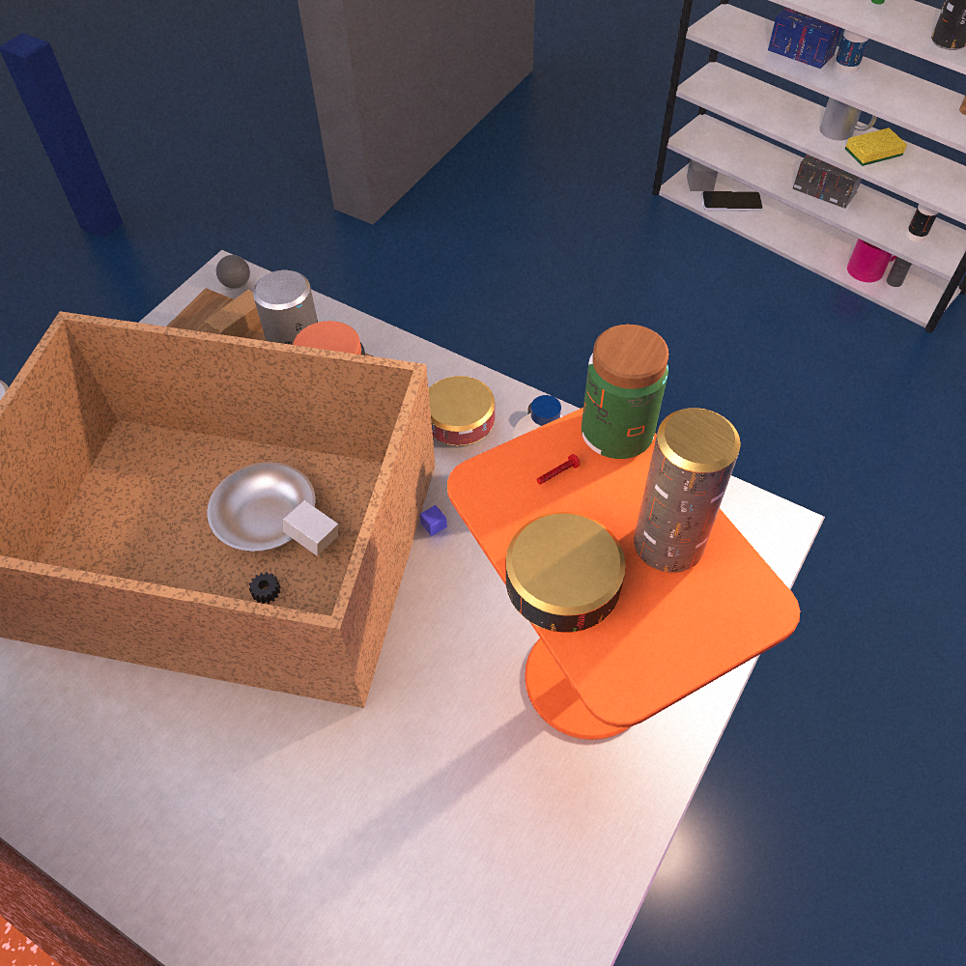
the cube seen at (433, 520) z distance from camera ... 0.99 m.
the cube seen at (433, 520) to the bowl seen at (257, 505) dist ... 0.20 m.
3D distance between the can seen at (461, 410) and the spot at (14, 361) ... 1.47 m.
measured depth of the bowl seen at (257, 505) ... 1.03 m.
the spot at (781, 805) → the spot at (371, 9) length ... 1.77 m.
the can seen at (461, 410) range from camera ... 1.07 m.
